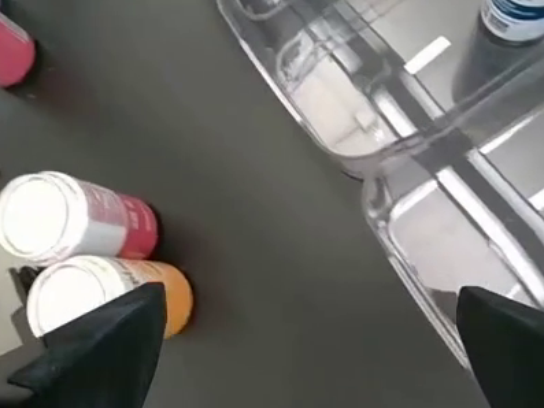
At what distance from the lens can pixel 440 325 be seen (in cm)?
33.3

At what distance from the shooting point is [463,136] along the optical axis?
35.1 centimetres

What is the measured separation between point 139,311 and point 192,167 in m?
0.330

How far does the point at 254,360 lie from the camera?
365 millimetres

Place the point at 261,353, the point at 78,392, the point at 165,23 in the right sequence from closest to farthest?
the point at 78,392, the point at 261,353, the point at 165,23

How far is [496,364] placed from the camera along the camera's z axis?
8.9 cm

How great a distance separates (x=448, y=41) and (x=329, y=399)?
305 millimetres

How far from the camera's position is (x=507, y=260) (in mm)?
328

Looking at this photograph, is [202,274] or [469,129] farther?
[202,274]

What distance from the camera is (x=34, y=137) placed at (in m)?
0.463

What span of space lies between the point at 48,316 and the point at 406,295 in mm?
256

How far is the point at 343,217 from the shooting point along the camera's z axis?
1.202ft

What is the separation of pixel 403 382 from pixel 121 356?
304mm

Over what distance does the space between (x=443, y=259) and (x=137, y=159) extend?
0.942 feet

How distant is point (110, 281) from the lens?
0.283 m

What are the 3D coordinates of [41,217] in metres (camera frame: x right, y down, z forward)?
(-0.156, 0.009, 0.300)

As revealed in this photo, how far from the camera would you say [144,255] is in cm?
38.2

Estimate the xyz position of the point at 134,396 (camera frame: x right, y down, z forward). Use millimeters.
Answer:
(-27, 39, 87)

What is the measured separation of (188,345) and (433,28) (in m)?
0.340

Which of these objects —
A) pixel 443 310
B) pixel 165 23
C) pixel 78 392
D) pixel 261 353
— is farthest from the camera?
pixel 165 23

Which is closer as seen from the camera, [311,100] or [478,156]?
[478,156]

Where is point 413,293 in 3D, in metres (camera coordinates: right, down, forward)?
(0.110, 0.070, 0.342)
